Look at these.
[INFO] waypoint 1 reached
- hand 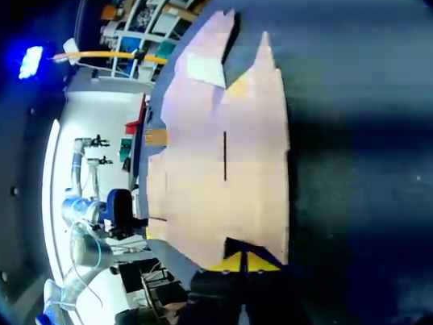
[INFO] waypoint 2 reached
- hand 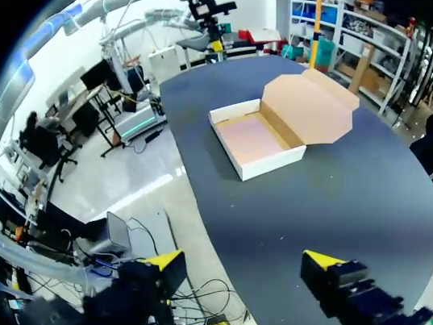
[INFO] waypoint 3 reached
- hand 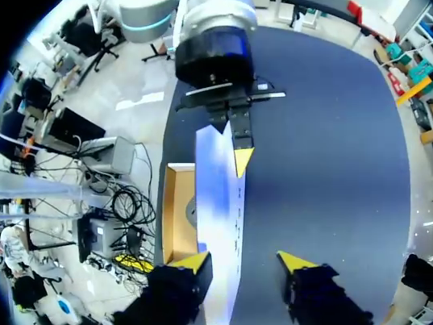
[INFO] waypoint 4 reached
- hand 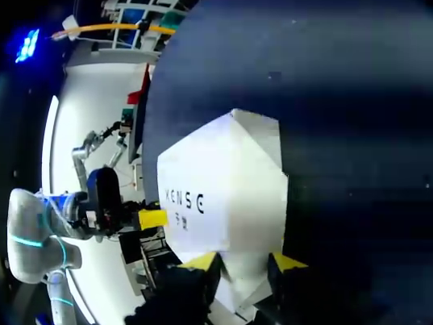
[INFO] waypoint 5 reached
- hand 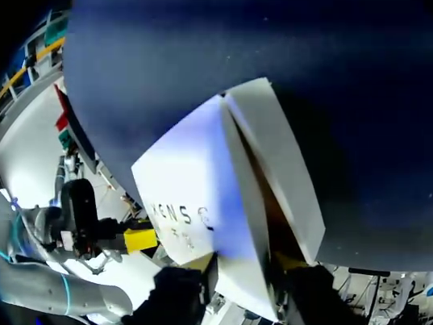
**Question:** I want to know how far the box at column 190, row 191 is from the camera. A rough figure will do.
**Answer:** 0.11 meters.

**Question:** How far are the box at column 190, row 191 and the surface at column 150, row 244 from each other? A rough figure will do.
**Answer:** 0.12 meters.

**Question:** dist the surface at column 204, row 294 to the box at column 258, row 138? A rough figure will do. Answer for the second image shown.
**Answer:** 0.88 meters.

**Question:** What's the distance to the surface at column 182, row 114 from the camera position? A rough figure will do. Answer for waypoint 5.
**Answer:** 0.15 meters.

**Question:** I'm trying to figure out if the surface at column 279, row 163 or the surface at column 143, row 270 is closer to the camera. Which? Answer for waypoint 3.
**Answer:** The surface at column 279, row 163.

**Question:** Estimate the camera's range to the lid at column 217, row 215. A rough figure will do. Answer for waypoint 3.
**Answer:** 0.15 meters.

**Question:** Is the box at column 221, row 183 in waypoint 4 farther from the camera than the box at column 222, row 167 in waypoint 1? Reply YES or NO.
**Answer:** NO.

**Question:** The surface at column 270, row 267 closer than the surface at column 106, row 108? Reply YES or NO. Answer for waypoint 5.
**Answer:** YES.

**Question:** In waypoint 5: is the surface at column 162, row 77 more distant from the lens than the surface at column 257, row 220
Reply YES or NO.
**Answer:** YES.

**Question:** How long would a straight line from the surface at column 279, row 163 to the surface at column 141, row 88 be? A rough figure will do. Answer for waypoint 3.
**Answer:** 1.64 meters.

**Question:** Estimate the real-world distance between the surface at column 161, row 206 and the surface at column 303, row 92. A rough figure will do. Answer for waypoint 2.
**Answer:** 1.16 meters.

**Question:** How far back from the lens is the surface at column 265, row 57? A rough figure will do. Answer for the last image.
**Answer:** 0.08 meters.

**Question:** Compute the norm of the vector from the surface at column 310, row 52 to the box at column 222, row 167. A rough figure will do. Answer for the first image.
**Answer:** 0.12 meters.

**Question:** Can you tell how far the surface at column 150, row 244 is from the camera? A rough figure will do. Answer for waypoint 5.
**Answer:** 0.17 meters.

